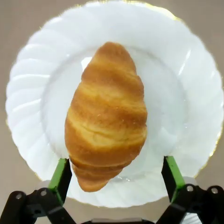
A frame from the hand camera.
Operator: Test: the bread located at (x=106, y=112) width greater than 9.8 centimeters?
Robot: No
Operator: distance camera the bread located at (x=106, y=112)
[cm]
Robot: 12 centimeters
